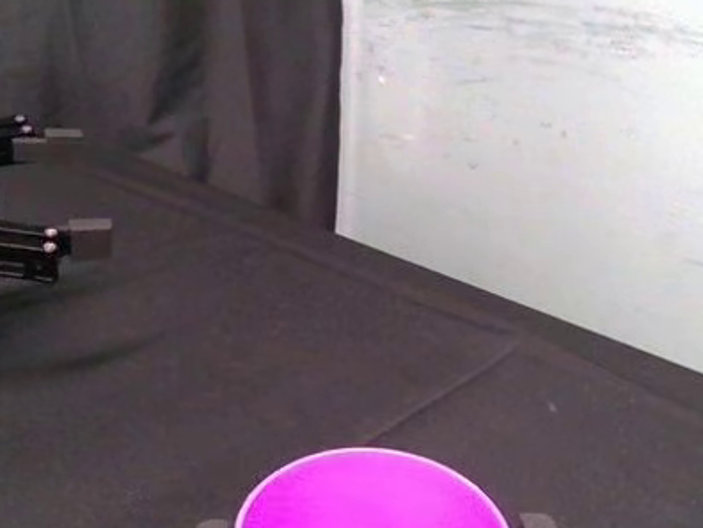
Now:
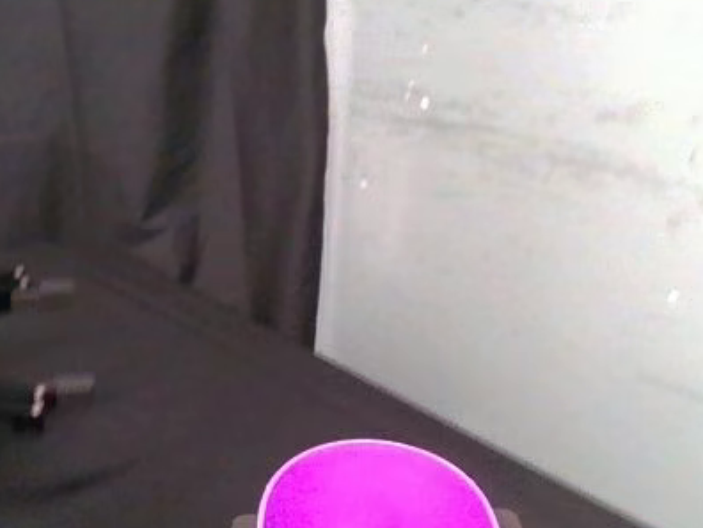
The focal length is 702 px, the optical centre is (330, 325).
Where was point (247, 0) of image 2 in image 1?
out of view
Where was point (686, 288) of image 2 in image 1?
out of view
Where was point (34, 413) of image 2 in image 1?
[47, 250]
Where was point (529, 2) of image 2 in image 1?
out of view
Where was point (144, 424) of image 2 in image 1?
[165, 302]
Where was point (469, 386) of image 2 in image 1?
[499, 288]
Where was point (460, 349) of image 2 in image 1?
[489, 249]
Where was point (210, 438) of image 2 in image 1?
[237, 313]
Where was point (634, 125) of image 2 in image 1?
out of view
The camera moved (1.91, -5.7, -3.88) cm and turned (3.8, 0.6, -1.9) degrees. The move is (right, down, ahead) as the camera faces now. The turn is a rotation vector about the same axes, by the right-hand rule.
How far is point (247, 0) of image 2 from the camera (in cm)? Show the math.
Match in image 1: out of view, so can't triangulate
Estimated depth: about 81.0 cm
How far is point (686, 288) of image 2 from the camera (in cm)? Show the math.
Match in image 1: out of view, so can't triangulate
Estimated depth: about 64.6 cm
